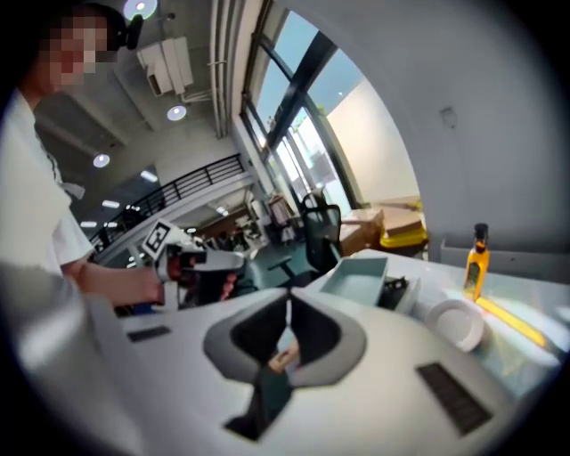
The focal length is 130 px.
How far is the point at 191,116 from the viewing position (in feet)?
11.85

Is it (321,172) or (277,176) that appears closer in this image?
(321,172)

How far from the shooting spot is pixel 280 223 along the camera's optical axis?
3354 millimetres

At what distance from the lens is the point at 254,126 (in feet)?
11.27

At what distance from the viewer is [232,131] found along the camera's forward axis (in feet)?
13.46

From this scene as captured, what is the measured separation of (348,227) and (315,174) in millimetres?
1278

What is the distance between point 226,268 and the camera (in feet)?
0.60

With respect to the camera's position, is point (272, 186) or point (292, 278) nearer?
point (292, 278)

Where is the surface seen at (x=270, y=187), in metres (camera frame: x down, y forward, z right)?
(-1.160, 3.965, -0.534)

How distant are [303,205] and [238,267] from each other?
102.1cm

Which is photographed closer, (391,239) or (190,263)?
(190,263)

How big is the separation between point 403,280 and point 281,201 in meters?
3.07

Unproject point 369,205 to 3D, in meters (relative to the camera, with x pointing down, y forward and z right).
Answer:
(-0.256, 1.521, 1.009)

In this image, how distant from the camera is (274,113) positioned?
210.8cm

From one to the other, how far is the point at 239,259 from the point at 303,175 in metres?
2.51

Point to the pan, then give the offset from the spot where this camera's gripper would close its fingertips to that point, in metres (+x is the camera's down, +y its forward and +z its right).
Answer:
(356, 276), offset (0.104, 0.271, 0.220)

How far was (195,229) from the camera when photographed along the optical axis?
16.484 feet

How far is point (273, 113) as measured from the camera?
2.21 m
